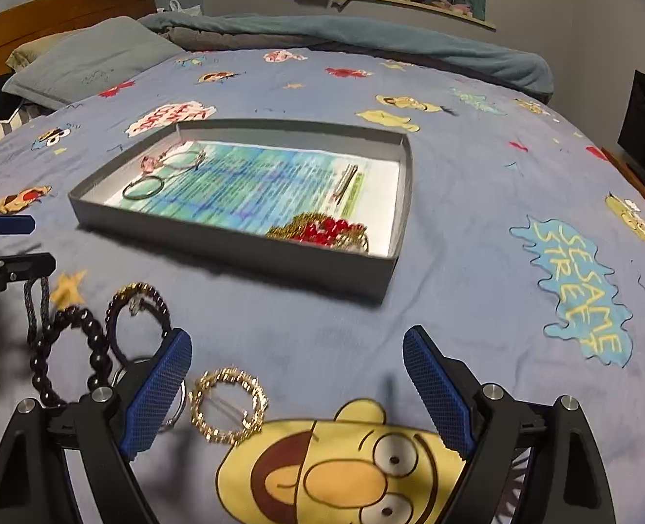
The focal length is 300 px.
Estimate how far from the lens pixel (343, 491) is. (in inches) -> Estimated at 4.2 in.
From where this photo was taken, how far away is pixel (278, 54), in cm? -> It's roughly 82.6 cm from the lens.
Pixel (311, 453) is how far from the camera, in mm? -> 120 mm or so.
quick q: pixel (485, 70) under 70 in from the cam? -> yes
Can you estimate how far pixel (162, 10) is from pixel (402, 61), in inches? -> The distance is about 63.8 in.
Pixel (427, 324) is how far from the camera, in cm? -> 16.5 cm, roughly.
